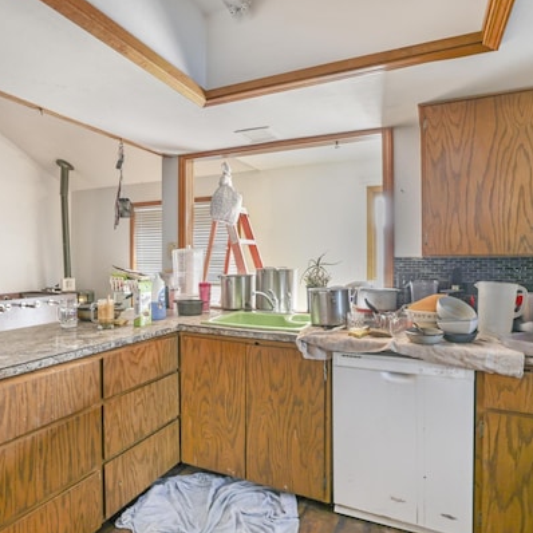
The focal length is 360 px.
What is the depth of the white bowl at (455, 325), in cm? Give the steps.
Edges: (438, 326), (478, 325)
Actual size ≈ 17.2 cm
Size in pixels = √((478 - 438)² + (326 - 325)²) = 40 px
Depth = focal length × actual size / size in pixels = 360 × 17.2 / 40 = 154.8 cm
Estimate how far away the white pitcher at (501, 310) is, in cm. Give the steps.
Edges: (501, 281), (501, 338)
Actual size ≈ 27.0 cm
Size in pixels = 338 - 281 = 57 px
Depth = focal length × actual size / size in pixels = 360 × 27.0 / 57 = 170.5 cm
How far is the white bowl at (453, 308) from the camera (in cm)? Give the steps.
Edges: (436, 312), (476, 313)
Actual size ≈ 17.9 cm
Size in pixels = √((476 - 436)² + (313 - 312)²) = 40 px
Depth = focal length × actual size / size in pixels = 360 × 17.9 / 40 = 161.1 cm
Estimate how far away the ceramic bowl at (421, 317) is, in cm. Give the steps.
Edges: (407, 317), (437, 320)
Actual size ≈ 13.8 cm
Size in pixels = √((437 - 407)² + (320 - 317)²) = 30 px
Depth = focal length × actual size / size in pixels = 360 × 13.8 / 30 = 165.6 cm
